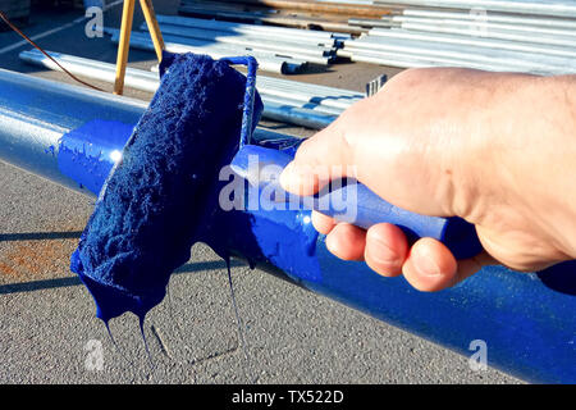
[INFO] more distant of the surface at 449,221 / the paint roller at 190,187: paint roller at 190,187
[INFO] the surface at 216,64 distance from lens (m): 0.44
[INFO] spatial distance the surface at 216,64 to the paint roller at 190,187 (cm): 7
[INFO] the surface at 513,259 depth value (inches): 15
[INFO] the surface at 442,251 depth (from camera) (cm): 36
